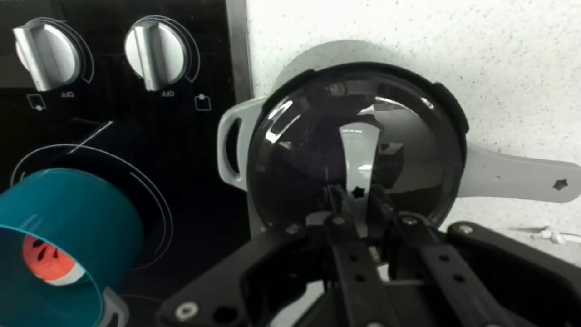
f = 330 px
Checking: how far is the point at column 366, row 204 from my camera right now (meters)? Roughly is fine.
0.16 meters
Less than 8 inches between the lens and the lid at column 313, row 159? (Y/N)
Y
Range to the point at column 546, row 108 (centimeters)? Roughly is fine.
24 centimeters
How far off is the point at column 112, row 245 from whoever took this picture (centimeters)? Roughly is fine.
25 centimeters
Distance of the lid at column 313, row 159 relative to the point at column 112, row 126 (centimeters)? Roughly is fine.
17 centimeters
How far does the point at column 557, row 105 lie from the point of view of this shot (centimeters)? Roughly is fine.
24 centimeters
